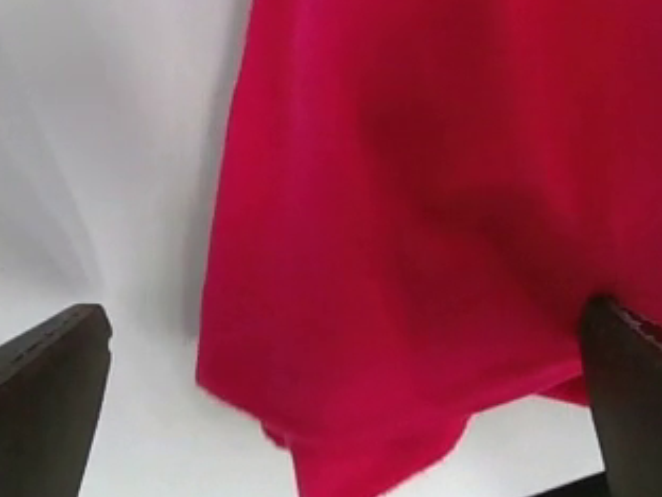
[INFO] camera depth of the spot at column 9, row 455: 10.8 centimeters.
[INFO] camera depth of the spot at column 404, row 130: 13.3 centimeters.
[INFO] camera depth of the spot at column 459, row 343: 14.8 centimeters.
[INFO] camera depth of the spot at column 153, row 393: 16.7 centimeters.
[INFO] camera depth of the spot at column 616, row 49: 12.7 centimeters.
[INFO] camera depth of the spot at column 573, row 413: 17.7 centimeters.
